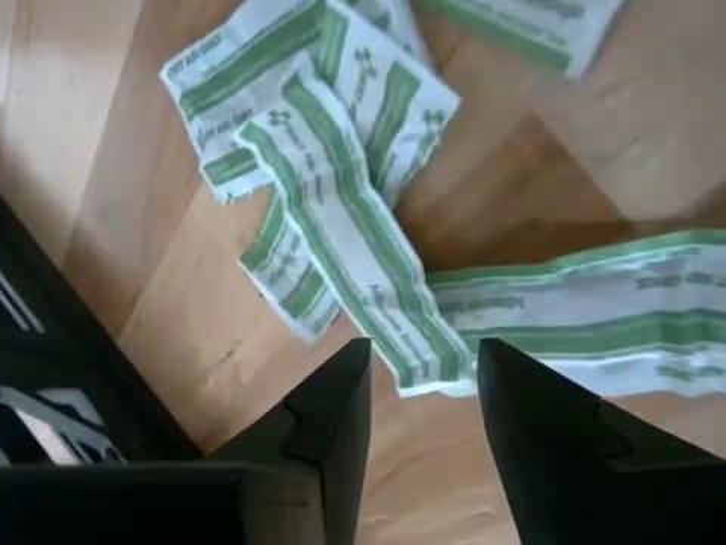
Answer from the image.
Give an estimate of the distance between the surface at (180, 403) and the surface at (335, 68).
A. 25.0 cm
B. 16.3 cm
B
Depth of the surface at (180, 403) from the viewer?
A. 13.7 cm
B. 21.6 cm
B
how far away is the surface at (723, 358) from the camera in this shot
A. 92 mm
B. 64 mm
A
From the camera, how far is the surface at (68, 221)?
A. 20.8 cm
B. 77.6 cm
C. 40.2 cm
A
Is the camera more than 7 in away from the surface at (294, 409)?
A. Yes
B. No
B
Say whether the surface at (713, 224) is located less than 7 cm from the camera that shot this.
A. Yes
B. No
B
